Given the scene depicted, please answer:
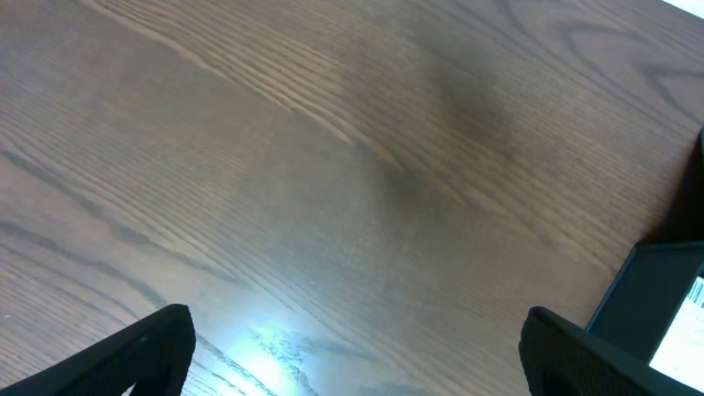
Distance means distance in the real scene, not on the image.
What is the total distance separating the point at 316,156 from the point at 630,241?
34.6 centimetres

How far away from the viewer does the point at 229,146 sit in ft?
1.27

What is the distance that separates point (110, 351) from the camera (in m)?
0.07

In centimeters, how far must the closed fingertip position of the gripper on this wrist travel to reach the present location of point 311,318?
27.5

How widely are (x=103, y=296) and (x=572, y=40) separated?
592 millimetres

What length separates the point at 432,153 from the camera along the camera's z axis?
390 mm

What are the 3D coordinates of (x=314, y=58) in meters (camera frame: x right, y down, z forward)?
(-0.046, -0.161, 0.410)

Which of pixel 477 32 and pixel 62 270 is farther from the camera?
pixel 477 32

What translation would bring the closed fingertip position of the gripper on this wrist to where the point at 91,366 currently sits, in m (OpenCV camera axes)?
(-0.045, -0.004, -0.034)

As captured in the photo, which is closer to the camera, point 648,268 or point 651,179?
point 648,268

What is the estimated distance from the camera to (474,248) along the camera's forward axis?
0.37m

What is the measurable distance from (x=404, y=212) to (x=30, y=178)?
40.0cm

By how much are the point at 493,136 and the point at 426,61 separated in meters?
0.12

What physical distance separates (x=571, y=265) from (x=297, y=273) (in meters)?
0.28

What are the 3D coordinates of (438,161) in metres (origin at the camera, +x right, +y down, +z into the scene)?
(0.092, -0.041, 0.389)

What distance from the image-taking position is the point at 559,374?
0.261ft

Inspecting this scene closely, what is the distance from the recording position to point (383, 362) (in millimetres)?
347

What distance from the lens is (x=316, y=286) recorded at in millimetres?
360

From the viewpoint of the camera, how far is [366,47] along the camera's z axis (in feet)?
1.36

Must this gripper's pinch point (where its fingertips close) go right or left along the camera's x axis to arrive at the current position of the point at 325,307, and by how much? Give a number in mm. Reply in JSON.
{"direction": "left", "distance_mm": 28}

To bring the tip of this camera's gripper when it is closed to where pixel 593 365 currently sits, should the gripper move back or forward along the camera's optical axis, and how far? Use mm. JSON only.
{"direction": "back", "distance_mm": 28}

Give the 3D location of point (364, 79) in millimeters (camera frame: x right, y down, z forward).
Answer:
(12, -135, 407)

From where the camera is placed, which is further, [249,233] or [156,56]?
[156,56]

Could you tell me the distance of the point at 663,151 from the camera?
39.5 cm

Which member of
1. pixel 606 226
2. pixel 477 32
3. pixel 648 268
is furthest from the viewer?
pixel 477 32

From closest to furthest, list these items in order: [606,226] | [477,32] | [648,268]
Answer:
[648,268]
[606,226]
[477,32]

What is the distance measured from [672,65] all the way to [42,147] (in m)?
0.72
